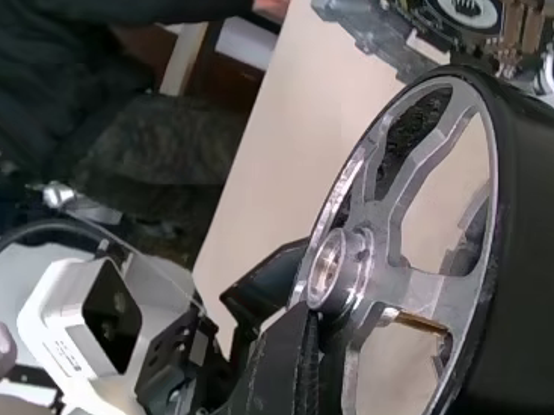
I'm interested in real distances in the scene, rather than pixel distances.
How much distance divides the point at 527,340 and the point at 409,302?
0.030 m

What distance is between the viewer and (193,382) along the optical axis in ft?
0.752

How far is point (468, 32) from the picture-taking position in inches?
5.59

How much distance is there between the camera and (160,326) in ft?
0.855

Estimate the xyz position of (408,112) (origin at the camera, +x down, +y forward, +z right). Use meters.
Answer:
(-0.018, 0.109, 0.024)

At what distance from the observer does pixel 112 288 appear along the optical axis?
23.8 centimetres

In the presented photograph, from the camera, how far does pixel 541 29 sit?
0.123 meters

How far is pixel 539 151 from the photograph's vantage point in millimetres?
70

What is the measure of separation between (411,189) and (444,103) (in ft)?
0.058

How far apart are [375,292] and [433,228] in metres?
0.019

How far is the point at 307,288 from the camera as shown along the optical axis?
0.362 feet

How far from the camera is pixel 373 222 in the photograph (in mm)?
109

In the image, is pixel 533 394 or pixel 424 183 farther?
pixel 424 183

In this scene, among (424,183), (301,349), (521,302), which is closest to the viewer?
(521,302)

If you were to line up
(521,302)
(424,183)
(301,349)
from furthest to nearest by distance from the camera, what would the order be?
(424,183), (301,349), (521,302)

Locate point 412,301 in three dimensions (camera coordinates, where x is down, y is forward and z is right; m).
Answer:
(0.014, 0.089, 0.021)

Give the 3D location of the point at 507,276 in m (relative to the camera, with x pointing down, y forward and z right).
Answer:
(0.007, 0.061, 0.024)

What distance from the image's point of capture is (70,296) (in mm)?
223

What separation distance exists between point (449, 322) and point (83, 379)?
0.599 feet

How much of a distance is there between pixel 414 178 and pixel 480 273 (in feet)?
0.143

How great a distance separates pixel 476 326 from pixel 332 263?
0.046m

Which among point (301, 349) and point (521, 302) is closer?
point (521, 302)
